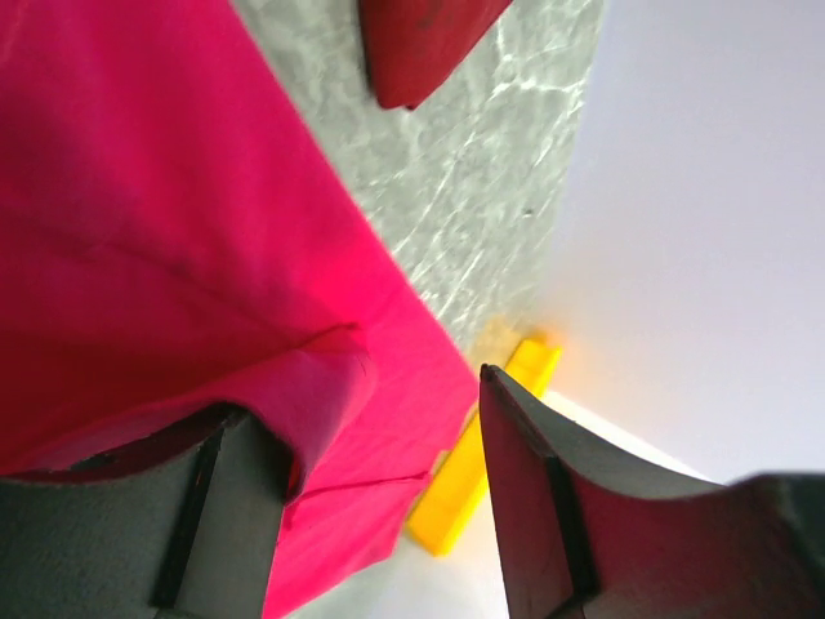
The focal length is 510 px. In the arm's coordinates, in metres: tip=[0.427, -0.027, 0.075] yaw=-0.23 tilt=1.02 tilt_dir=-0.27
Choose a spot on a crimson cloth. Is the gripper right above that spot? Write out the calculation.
Crimson cloth: at (194, 263)
Spot straight below the gripper: (256, 297)
Offset right in the image ≈ -0.015 m
Offset up in the image ≈ 0.029 m
Image right, in the arm's axes = (cos(yaw), sin(yaw)) = (cos(-0.23), sin(-0.23)) = (0.974, -0.228)
Image up, in the arm's axes = (-sin(yaw), cos(yaw)) = (0.228, 0.974)
Move = offset right × image right + offset up × image up = -0.015 × (0.974, -0.228) + 0.029 × (0.228, 0.974) = (-0.008, 0.032) m
New position = tip + move = (0.427, -0.027) + (-0.008, 0.032) = (0.419, 0.005) m
Length of the move = √((-0.008)² + 0.032²) = 0.033 m
Lined up (within 0.02 m)? 0.033 ≥ 0.02, so no
